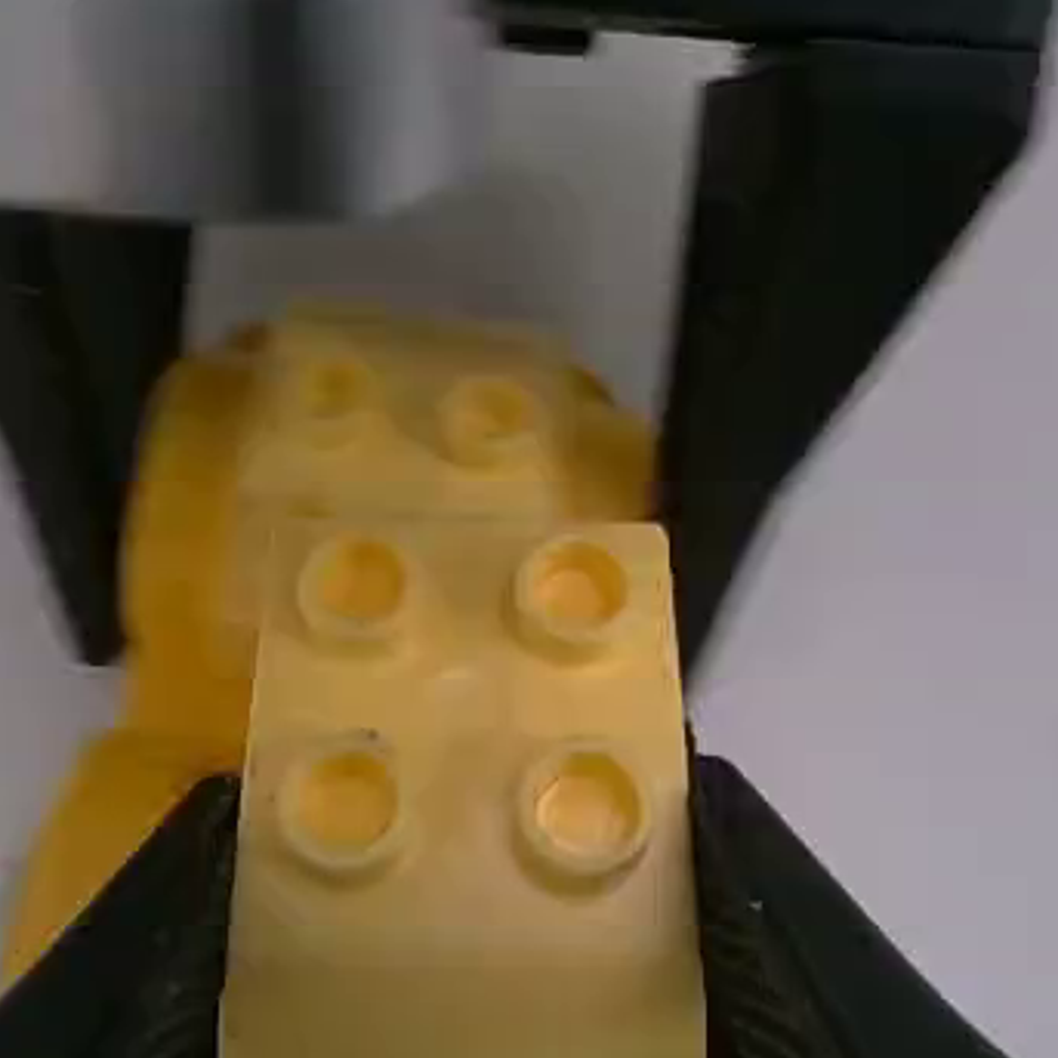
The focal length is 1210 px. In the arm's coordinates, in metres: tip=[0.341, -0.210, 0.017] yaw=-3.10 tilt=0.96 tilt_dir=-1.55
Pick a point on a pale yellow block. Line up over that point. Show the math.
Pale yellow block: at (461, 985)
Spot straight below the gripper: (467, 831)
Offset right in the picture ≈ 0.000 m
Offset up in the picture ≈ -0.012 m
Picture right, in the arm's axes = (cos(yaw), sin(yaw)) = (cos(-3.10), sin(-3.10)) = (-0.999, -0.042)
Picture up, in the arm's axes = (-sin(yaw), cos(yaw)) = (0.042, -0.999)
Move = offset right × picture right + offset up × picture up = 0.000 × (-0.999, -0.042) + (-0.012) × (0.042, -0.999) = (-0.001, 0.012) m
Goal = tip + move = (0.341, -0.210) + (-0.001, 0.012) = (0.340, -0.198) m
Distance to move = √((-0.001)² + 0.012²) = 0.012 m
Lined up already (within 0.02 m)? 0.012 < 0.02, so yes
